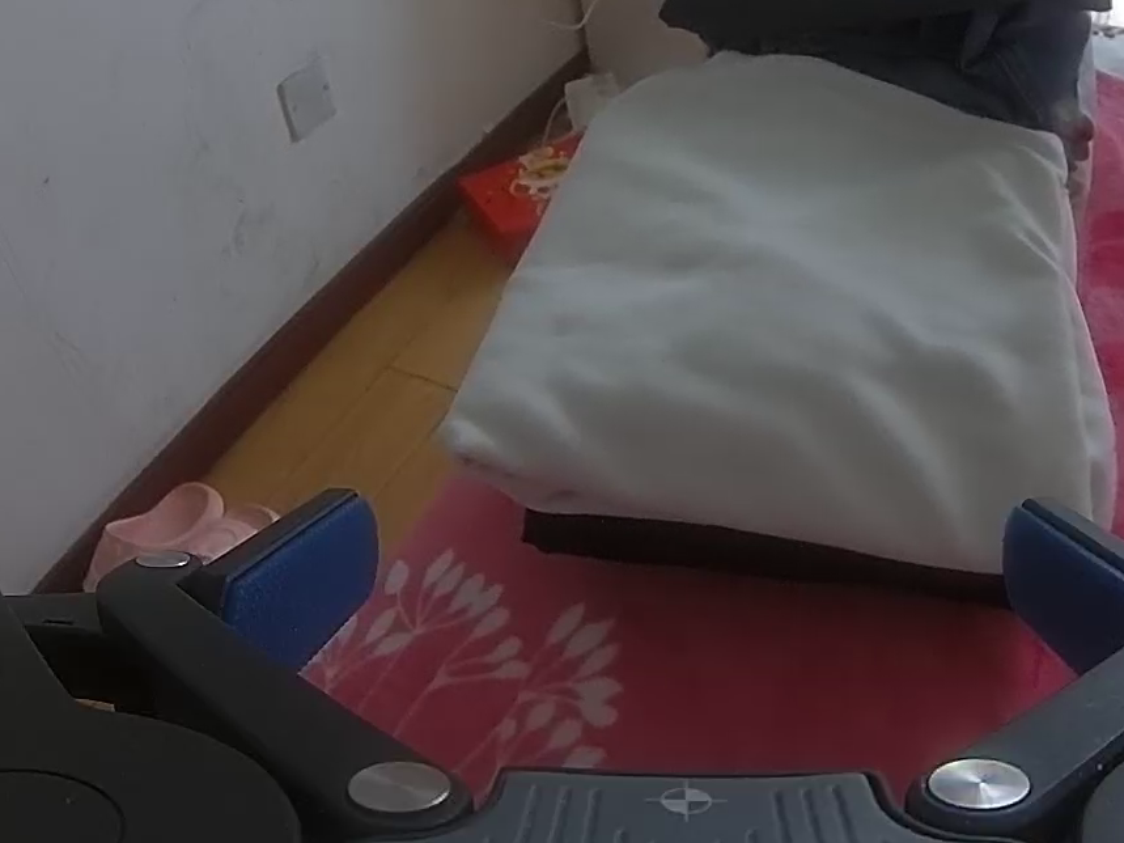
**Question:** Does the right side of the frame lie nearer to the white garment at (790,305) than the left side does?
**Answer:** Yes

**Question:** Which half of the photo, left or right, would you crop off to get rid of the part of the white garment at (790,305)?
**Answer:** Right

